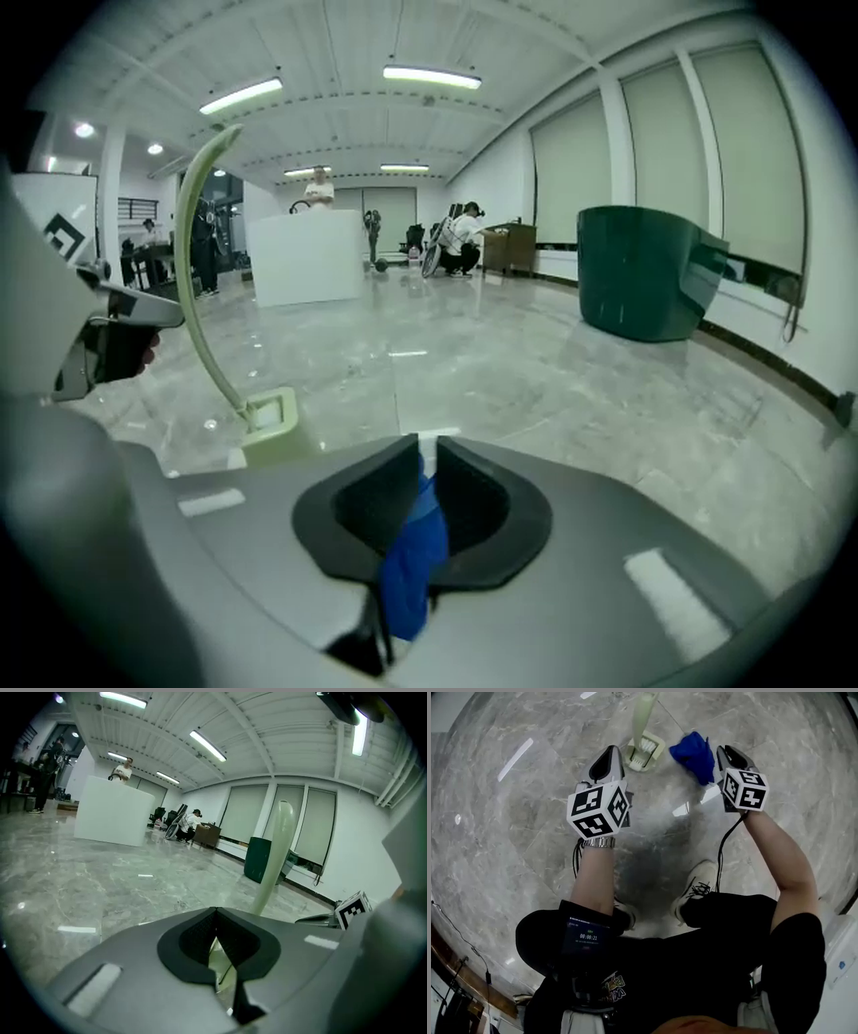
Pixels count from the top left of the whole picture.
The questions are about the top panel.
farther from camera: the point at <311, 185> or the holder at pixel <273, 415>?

the point at <311, 185>

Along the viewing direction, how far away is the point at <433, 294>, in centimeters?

The depth is 135.1 centimeters.

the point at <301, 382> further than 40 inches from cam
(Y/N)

N

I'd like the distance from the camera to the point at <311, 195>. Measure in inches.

About 97.8 inches from the camera.

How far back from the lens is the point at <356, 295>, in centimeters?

Its depth is about 128.3 centimeters.

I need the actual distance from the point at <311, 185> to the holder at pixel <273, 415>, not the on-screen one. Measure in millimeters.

They're about 3790 millimeters apart.

